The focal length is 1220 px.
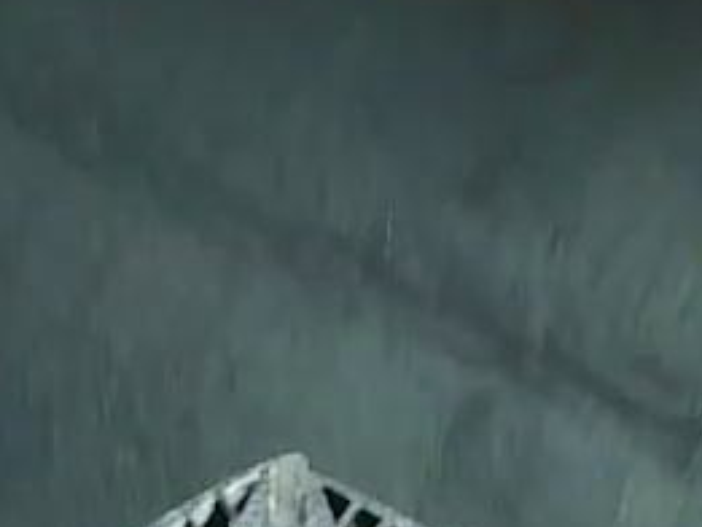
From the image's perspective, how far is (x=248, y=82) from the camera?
26.4cm

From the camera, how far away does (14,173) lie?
0.247 metres

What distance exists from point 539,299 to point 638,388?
0.026 meters

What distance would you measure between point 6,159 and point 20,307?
0.037 metres

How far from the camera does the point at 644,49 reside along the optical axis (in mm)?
277

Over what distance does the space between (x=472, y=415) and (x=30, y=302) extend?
0.084 meters

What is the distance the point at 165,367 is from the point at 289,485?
3.99 inches

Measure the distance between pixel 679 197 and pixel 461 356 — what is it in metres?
0.062

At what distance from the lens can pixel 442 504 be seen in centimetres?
20.7

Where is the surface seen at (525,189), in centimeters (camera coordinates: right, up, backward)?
(3.6, 1.5, -25.0)

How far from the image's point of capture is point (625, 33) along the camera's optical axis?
280 mm

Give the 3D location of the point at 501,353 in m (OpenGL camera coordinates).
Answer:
(0.028, -0.017, -0.226)

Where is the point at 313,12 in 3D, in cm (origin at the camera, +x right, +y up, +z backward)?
(-0.8, 5.7, -27.8)

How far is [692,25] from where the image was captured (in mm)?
282

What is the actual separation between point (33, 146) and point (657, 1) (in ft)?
0.479

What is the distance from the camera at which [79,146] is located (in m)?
0.252

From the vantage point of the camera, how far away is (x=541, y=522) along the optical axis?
205mm

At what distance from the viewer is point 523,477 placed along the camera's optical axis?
211 mm
